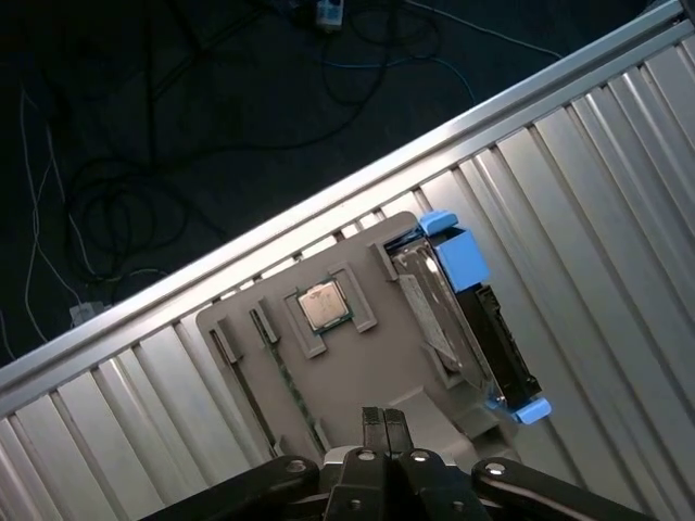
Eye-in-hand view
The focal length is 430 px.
Which object lies further away from the lens, the disk or the grey holder? the grey holder
What distance is the processor from the camera at? around 35.2 centimetres
For this image, determine the depth of the ribbed metal table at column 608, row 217. around 38.1 centimetres
From this photo, how wide is the processor? around 3.3 centimetres
